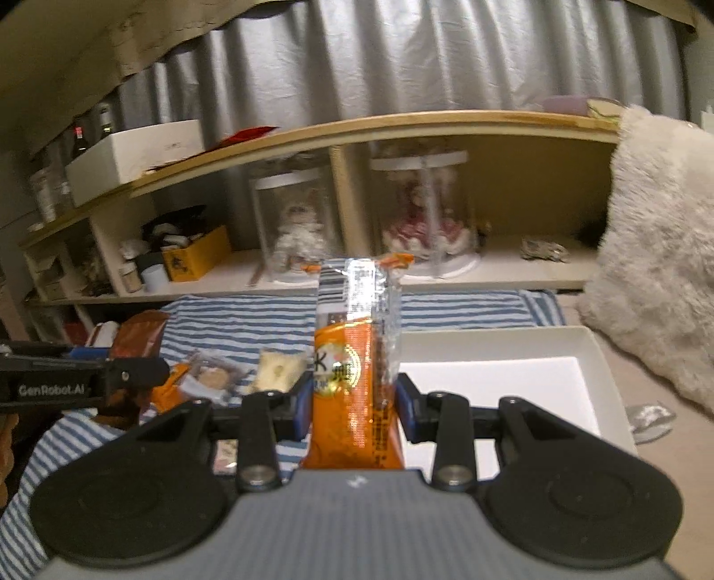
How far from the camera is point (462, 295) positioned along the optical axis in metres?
0.55

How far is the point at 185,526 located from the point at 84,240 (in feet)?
4.75

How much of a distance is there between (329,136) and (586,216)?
650 mm

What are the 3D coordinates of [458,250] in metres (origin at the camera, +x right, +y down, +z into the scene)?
(0.186, -0.095, 0.590)

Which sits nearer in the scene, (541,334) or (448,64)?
(541,334)

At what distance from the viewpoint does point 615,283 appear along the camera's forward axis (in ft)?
1.24

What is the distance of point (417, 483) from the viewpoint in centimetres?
5.5

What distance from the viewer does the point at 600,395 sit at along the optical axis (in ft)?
0.98

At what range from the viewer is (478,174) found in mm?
690

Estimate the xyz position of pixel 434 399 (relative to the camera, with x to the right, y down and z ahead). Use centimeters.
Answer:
(2.4, 3.0, 9.7)

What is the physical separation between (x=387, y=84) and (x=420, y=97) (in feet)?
0.28

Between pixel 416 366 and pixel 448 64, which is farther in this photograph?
pixel 448 64

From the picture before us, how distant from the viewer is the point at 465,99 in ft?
2.19

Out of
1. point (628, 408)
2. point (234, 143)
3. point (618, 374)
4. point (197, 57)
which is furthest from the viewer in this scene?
point (197, 57)

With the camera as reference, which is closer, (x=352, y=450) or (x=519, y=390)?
(x=352, y=450)

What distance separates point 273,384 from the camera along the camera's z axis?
413 mm

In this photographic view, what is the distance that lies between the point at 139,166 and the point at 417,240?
0.63 metres

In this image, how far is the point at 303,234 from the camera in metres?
0.63

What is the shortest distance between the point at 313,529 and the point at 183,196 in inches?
43.46

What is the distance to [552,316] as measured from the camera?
1.506 ft

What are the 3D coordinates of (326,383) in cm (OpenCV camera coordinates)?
(-1.1, 3.0, 12.0)

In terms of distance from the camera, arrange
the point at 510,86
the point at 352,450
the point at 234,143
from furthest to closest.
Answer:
the point at 510,86, the point at 234,143, the point at 352,450

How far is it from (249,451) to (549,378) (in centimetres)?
41.0
